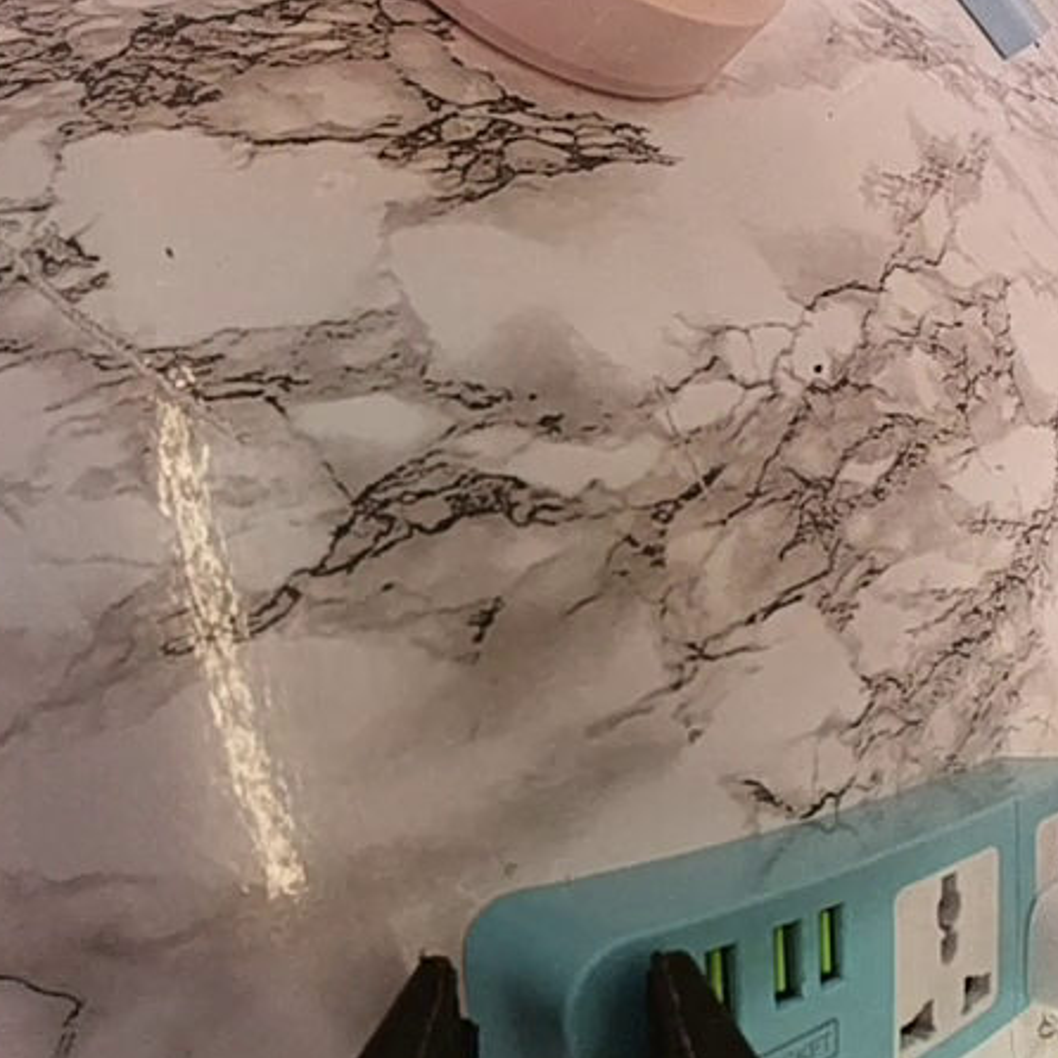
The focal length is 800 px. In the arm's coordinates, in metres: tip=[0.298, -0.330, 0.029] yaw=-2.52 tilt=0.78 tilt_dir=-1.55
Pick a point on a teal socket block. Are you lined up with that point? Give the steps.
Teal socket block: pixel (553, 961)
Where the gripper would land if lowered straight down: (559, 990)
Offset right in the image ≈ -0.002 m
Offset up in the image ≈ 0.005 m
Image right, in the arm's axes = (cos(yaw), sin(yaw)) = (cos(-2.52), sin(-2.52)) = (-0.813, -0.582)
Image up, in the arm's axes = (-sin(yaw), cos(yaw)) = (0.582, -0.813)
Move = offset right × image right + offset up × image up = -0.002 × (-0.813, -0.582) + 0.005 × (0.582, -0.813) = (0.005, -0.003) m
Target = tip + move = (0.298, -0.330) + (0.005, -0.003) = (0.303, -0.333) m
Length of the move = √(0.005² + (-0.003)²) = 0.006 m
Lined up (within 0.02 m)? 0.006 < 0.02, so yes
